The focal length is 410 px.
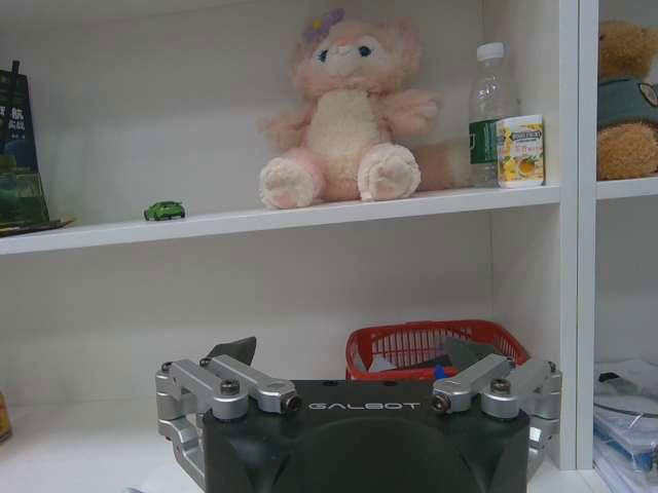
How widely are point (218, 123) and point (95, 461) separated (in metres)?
0.55

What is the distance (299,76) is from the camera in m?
0.58

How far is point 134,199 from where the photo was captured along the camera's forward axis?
70.3cm

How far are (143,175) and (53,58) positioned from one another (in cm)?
23.7

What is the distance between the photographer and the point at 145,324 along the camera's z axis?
743 mm

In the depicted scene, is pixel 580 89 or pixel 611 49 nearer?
pixel 580 89

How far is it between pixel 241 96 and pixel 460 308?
0.51 meters

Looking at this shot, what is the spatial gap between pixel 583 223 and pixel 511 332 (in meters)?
0.24

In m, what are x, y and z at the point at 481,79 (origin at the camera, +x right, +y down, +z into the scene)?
(0.194, -0.220, 0.515)

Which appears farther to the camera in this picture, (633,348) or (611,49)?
(633,348)

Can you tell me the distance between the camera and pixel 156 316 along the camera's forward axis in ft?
2.42

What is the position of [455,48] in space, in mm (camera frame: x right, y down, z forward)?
(195, -316, 625)

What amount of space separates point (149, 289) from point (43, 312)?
21.6 cm

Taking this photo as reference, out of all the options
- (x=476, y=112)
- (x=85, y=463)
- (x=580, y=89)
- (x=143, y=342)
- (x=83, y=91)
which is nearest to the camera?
(x=580, y=89)

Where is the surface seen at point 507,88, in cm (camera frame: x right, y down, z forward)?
(22.3, -20.5, 50.6)

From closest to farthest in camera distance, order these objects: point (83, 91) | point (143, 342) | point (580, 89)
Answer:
point (580, 89) → point (83, 91) → point (143, 342)

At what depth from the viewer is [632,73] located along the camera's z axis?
527 millimetres

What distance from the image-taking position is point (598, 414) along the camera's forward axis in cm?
51.0

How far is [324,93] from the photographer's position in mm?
555

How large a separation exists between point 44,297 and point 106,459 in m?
0.34

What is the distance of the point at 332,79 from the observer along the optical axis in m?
0.54

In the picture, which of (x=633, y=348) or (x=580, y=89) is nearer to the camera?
(x=580, y=89)

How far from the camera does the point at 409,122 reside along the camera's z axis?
52.6 centimetres
